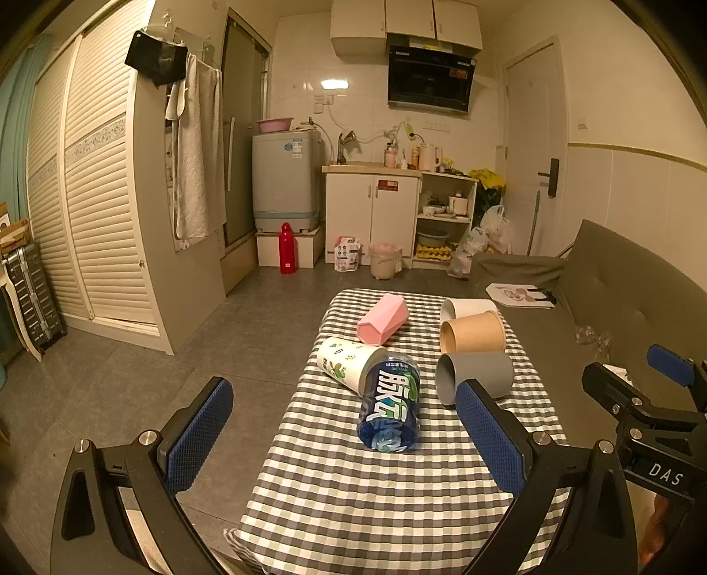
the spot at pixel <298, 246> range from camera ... 81 inches.
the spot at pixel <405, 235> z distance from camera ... 81 inches.
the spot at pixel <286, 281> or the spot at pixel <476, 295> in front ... The spot at pixel <476, 295>.
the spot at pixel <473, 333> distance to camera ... 15 inches.
